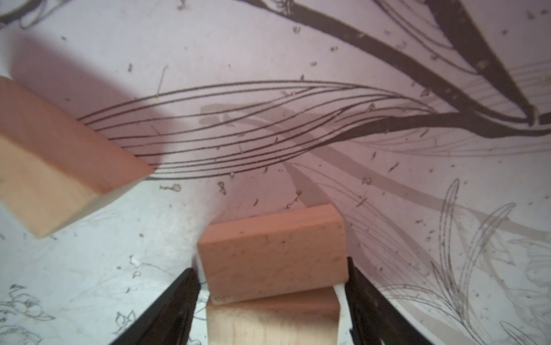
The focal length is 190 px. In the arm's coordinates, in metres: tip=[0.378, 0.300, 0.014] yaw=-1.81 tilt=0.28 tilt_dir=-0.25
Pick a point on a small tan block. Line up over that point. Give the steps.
Small tan block: at (272, 253)
Where the gripper would land: (272, 279)
Error right in the picture ~ 0.000 m
Error up in the picture ~ 0.021 m
Picture right, in the arm's axes = (cos(yaw), sin(yaw)) = (cos(-1.81), sin(-1.81)) = (-0.237, -0.972)
Picture up, in the arm's axes = (-sin(yaw), cos(yaw)) = (0.972, -0.237)
Move = error right * picture right + error up * picture up = 0.000 * (-0.237, -0.972) + 0.021 * (0.972, -0.237) = (0.020, -0.005) m
Goal = tip + move = (0.378, 0.300) + (0.020, -0.005) = (0.398, 0.295) m
Distance to move = sqrt(0.020**2 + (-0.005)**2) = 0.021 m
Lined up before moving (within 0.02 m)? 0.021 >= 0.02, so no
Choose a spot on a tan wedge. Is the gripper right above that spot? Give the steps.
Tan wedge: at (51, 167)
Where the gripper would land: (272, 279)
Error right in the picture ~ -0.065 m
Error up in the picture ~ 0.056 m
Picture right, in the arm's axes = (cos(yaw), sin(yaw)) = (cos(-1.81), sin(-1.81)) = (-0.237, -0.972)
Picture up, in the arm's axes = (-sin(yaw), cos(yaw)) = (0.972, -0.237)
Move = error right * picture right + error up * picture up = -0.065 * (-0.237, -0.972) + 0.056 * (0.972, -0.237) = (0.070, 0.050) m
Goal = tip + move = (0.378, 0.300) + (0.070, 0.050) = (0.448, 0.350) m
Distance to move = sqrt(0.070**2 + 0.050**2) = 0.086 m
Lined up (within 0.02 m)? 0.086 >= 0.02, so no
